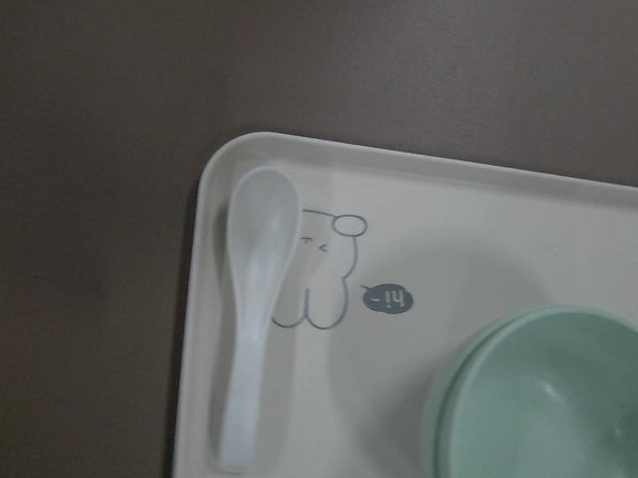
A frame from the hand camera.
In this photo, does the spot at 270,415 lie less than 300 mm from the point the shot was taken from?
Yes.
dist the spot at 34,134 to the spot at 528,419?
About 289 mm.
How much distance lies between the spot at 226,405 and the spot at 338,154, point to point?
About 140 mm.
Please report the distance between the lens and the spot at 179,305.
About 259 mm.
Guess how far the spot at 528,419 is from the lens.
About 267 mm.
